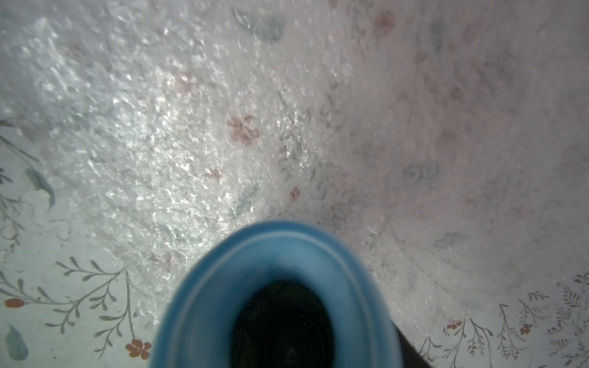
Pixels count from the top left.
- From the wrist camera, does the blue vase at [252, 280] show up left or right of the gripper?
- Left.
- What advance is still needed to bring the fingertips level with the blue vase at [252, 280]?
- 0.7 centimetres.
